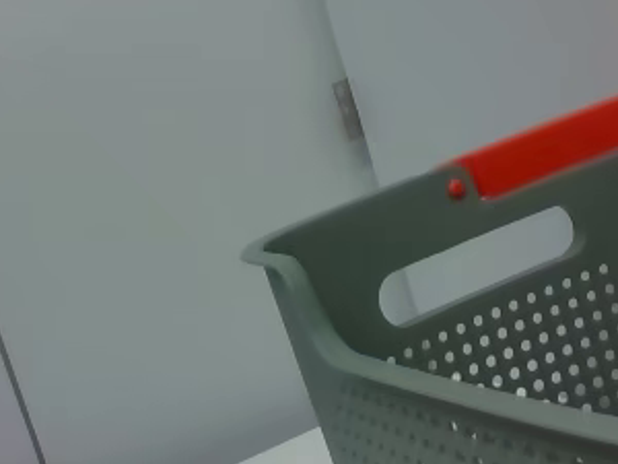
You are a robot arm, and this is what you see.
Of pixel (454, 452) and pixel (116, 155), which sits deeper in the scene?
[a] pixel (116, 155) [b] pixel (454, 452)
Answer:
a
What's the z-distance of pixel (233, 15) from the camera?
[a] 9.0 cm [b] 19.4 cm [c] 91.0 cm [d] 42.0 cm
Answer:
c
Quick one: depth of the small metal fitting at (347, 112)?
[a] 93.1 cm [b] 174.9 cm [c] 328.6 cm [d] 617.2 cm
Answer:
a
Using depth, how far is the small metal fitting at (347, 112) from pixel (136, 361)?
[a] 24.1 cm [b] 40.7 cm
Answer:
a
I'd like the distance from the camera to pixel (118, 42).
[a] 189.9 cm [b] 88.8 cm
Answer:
b
